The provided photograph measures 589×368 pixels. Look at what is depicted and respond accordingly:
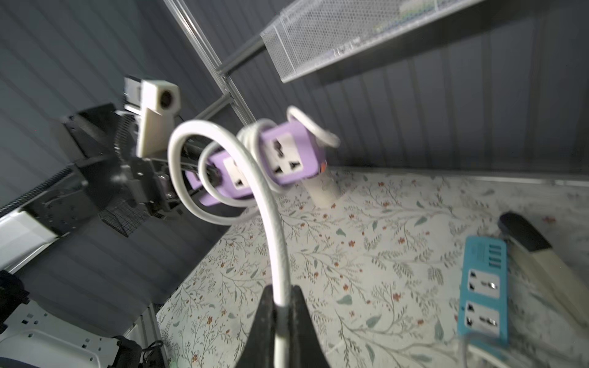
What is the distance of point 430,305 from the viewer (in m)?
0.34

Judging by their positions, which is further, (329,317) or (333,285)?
(333,285)

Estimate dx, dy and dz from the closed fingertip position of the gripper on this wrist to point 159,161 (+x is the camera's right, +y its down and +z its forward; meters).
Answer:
(-0.138, -0.070, 0.130)

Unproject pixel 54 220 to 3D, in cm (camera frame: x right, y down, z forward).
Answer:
(-30.9, 5.0, 27.6)

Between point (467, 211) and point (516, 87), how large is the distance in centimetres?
21.9

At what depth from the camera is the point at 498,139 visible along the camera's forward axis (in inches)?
16.61

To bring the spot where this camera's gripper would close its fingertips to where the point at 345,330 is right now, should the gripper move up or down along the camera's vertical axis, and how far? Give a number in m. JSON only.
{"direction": "down", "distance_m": 0.208}

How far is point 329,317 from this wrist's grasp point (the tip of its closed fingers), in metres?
0.39

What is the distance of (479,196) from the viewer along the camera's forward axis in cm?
42.4

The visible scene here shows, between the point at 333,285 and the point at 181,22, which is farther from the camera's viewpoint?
the point at 181,22

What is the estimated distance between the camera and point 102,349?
42.0cm

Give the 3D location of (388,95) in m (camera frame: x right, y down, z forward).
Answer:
(0.250, -0.191, 0.499)

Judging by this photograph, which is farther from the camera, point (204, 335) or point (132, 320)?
point (132, 320)

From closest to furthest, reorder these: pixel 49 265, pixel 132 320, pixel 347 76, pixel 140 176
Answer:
pixel 140 176
pixel 347 76
pixel 49 265
pixel 132 320

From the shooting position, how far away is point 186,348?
1.755 ft

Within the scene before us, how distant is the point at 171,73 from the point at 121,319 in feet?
2.63

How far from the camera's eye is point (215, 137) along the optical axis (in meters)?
0.09

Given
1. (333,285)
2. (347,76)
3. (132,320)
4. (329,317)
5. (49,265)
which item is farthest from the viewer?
(132,320)

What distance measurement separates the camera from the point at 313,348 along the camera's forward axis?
6.1 centimetres

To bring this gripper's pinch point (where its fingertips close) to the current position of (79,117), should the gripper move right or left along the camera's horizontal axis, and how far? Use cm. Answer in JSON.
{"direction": "left", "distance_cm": 24.2}

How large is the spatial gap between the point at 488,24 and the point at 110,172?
24.09 inches

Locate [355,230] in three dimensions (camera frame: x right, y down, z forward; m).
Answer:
(0.177, 0.118, 0.525)

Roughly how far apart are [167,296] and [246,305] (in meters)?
0.43

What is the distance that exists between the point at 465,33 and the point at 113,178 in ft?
1.97

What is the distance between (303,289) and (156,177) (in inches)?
15.60

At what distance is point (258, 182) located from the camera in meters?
0.08

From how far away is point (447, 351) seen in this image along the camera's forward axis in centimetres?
29.7
